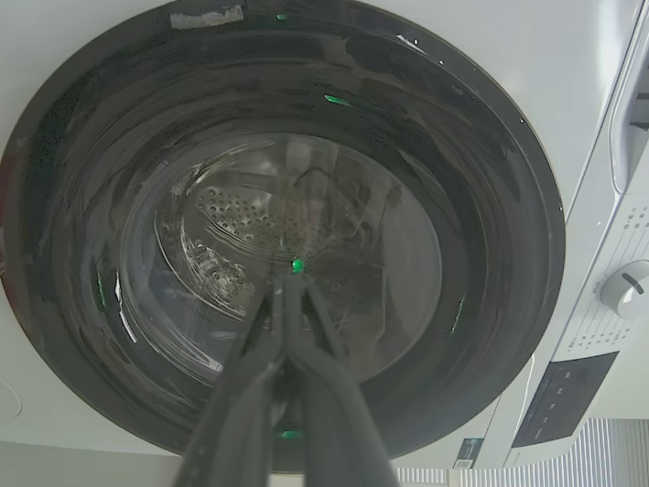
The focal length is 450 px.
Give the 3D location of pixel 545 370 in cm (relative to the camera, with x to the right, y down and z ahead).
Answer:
(24.6, 14.2, 51.2)

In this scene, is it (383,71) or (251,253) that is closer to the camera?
(383,71)

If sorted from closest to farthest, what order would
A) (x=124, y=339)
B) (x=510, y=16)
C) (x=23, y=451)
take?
(x=510, y=16) < (x=124, y=339) < (x=23, y=451)

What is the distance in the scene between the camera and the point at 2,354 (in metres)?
0.51

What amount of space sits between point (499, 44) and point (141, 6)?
0.821 feet

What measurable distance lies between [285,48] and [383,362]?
0.33 meters

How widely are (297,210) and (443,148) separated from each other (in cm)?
15.5

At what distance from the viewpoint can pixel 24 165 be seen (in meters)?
0.34

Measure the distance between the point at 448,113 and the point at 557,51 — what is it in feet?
0.28

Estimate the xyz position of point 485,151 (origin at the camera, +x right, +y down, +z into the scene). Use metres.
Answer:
(0.119, -0.069, 0.346)

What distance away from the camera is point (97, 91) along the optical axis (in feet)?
1.04

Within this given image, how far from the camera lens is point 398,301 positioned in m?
0.47

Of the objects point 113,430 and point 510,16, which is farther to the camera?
point 113,430

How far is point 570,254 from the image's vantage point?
42.8cm

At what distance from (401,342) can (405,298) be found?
5.0 cm

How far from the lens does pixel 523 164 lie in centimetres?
34.7

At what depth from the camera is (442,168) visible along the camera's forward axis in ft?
1.20

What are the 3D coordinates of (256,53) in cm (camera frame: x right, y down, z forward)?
(-4.7, -13.1, 31.1)

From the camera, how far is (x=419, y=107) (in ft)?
1.09

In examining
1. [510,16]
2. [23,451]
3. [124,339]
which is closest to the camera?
[510,16]

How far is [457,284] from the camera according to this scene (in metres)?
0.42

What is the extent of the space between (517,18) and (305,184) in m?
0.21
